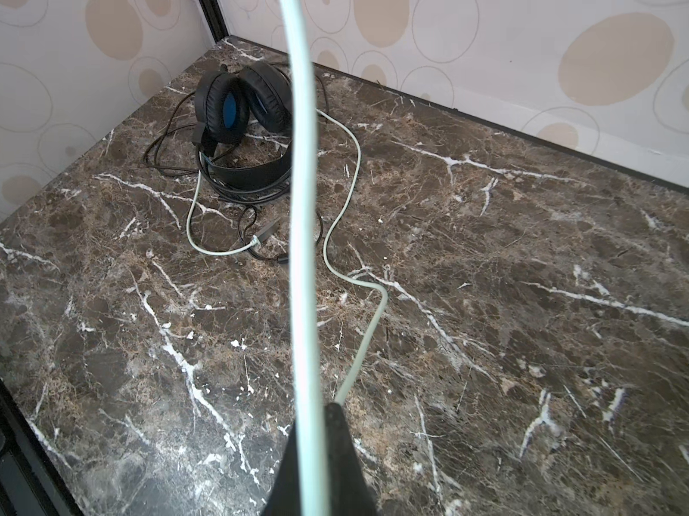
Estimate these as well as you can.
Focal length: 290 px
Question: Where in the image can you see the black headphones?
Answer: <242, 106>

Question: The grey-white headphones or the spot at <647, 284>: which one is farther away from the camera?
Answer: I don't see any grey-white headphones in this image.

